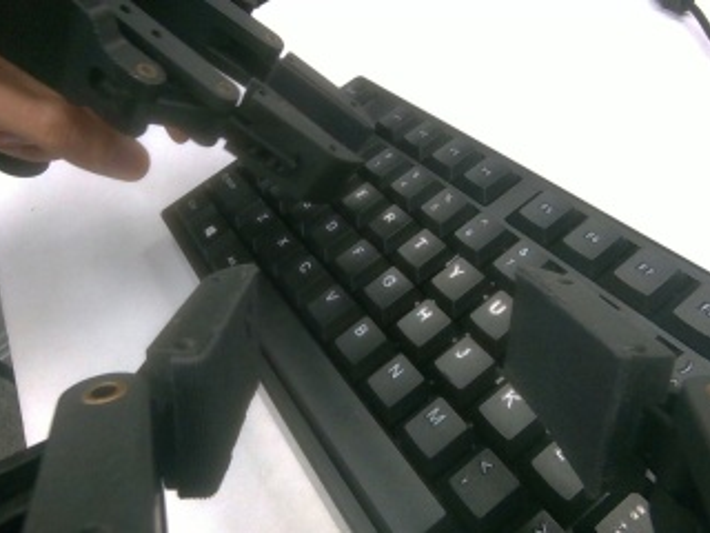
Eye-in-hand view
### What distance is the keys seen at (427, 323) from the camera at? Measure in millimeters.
157 millimeters.

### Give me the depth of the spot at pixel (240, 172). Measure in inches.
9.2 inches.

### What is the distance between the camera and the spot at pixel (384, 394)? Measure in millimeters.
146 millimeters.

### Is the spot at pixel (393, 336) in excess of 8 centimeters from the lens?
Yes.

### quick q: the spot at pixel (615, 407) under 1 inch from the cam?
No.

